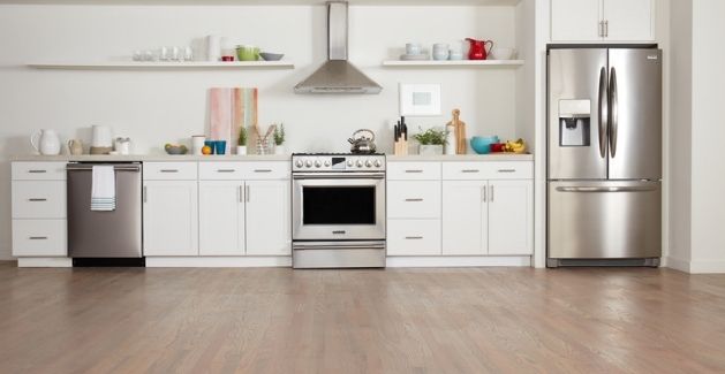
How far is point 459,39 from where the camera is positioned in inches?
257

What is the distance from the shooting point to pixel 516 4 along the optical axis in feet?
21.1

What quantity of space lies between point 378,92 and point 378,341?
3610 millimetres

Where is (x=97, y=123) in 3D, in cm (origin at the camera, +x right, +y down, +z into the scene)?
(-239, -57, 651)

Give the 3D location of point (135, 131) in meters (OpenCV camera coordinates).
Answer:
(-2.05, -0.50, 6.50)

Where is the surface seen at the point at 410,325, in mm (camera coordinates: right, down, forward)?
(241, 688, 3586)

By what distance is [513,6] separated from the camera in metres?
6.51

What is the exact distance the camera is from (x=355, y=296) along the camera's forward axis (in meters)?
4.49

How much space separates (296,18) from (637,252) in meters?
3.54

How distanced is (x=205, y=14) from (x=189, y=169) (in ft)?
5.01

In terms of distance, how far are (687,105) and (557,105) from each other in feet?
3.19

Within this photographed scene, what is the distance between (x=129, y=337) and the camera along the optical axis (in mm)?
3311

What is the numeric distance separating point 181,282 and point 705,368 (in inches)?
138

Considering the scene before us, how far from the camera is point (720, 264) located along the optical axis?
5.52m

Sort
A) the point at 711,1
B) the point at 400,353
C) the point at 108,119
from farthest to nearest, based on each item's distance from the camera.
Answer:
the point at 108,119 → the point at 711,1 → the point at 400,353

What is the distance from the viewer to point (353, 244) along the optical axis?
19.3ft

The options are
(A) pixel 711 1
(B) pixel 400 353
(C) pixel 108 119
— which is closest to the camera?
(B) pixel 400 353

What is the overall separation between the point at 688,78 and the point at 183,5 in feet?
14.1

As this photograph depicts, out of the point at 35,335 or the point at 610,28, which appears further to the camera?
the point at 610,28

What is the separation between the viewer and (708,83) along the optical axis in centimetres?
553

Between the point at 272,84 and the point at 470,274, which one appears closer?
the point at 470,274

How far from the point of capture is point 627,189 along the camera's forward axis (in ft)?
18.9

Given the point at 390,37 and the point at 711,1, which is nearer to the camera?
the point at 711,1
